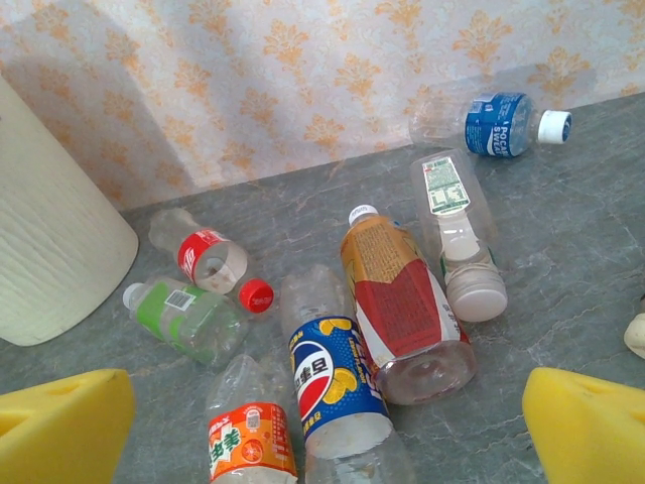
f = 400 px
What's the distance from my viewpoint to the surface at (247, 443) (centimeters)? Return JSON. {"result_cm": 24.6}
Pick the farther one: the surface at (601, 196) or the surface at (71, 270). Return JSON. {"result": "surface at (71, 270)"}
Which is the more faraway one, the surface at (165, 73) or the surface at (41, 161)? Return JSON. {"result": "surface at (165, 73)"}
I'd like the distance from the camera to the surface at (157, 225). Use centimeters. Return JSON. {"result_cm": 50.1}
